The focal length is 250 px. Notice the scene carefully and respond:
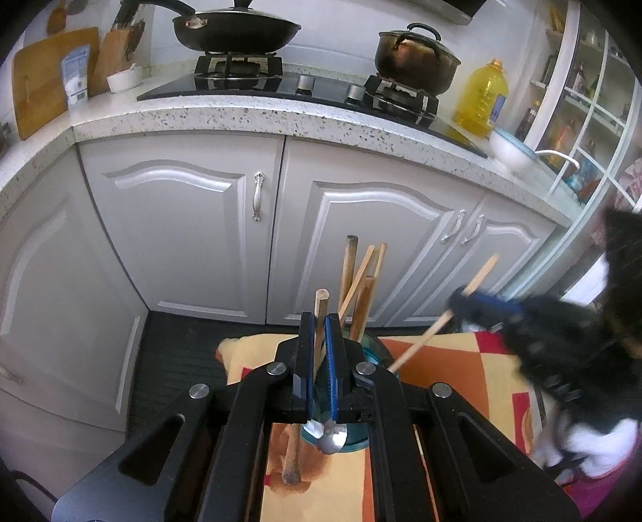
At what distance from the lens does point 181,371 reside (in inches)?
27.23

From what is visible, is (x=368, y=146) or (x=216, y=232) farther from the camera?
(x=216, y=232)

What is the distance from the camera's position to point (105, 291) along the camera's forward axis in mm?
479

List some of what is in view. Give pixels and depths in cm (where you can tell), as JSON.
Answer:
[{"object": "checked cloth", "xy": [441, 361], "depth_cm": 37.9}, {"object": "round wooden stick", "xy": [321, 305]}, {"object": "metal spoon", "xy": [333, 436], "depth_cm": 15.9}]

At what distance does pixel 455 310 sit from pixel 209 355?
827 mm

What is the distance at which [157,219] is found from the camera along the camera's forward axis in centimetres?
45.8

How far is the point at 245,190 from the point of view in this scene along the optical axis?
0.43m

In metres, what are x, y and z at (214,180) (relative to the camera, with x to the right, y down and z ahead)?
(-0.190, -0.151, 0.408)

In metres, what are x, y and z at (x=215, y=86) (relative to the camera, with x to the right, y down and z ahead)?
(-0.196, -0.336, 0.355)

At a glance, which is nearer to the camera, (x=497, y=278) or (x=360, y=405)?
(x=360, y=405)

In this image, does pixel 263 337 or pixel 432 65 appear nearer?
pixel 263 337

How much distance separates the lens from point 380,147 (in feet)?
1.18

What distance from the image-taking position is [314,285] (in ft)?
2.24

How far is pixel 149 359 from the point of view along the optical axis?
2.223 feet

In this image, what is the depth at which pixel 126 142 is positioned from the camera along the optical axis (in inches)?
12.13

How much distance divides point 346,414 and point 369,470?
306 millimetres

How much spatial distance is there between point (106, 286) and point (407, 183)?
0.78 m

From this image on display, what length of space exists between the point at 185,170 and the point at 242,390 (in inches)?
17.14
